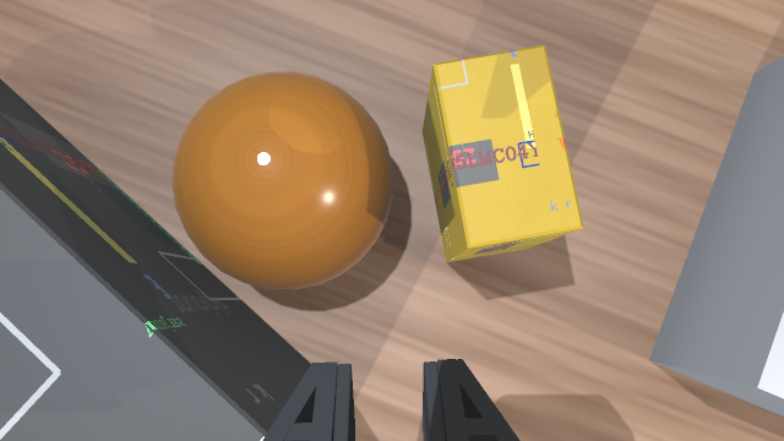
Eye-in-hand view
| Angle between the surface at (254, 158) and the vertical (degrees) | 82 |
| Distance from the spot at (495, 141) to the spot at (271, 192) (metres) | 0.06 |
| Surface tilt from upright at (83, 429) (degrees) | 90 |
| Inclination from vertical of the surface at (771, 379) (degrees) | 90 |
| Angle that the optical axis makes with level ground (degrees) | 83 |
